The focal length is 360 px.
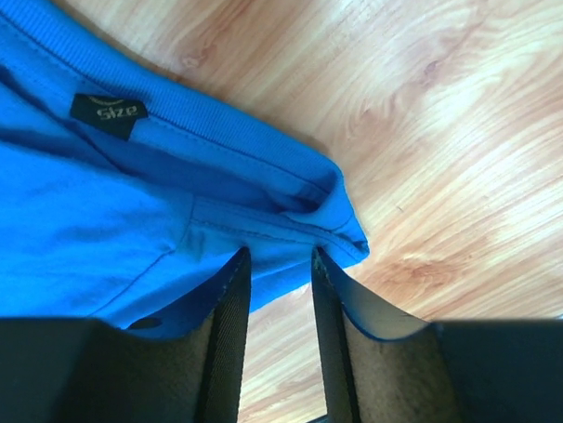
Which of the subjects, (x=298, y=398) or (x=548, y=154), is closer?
(x=548, y=154)

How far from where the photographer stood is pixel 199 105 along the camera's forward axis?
10.7 centimetres

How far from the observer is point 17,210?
0.12 metres

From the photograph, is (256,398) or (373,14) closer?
(373,14)

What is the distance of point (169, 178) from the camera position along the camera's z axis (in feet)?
0.40

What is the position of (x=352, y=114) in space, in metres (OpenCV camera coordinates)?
(0.023, -0.031, 0.116)

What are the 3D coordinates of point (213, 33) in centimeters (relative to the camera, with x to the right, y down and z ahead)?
(-1.8, -4.8, 9.6)

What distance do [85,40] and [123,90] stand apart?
0.01 m

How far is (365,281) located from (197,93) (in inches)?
4.78

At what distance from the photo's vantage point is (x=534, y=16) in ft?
0.33

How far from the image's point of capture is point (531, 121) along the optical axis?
12.3cm

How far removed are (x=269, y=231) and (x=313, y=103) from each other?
0.166 ft

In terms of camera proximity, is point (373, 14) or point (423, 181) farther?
point (423, 181)

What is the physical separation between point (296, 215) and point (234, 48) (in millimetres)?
61

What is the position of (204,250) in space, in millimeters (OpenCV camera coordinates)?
(-30, 15, 141)

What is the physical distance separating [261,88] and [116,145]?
49 mm

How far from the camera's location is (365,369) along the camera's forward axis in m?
0.05

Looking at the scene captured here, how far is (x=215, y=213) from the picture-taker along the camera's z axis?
0.426 ft

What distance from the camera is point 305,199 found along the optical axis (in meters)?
0.13

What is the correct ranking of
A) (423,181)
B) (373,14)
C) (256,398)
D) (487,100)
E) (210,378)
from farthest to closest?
(256,398) → (423,181) → (487,100) → (373,14) → (210,378)

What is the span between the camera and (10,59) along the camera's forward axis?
9.3 cm

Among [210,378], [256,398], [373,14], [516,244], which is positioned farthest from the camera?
[256,398]

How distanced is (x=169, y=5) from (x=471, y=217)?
0.14 m
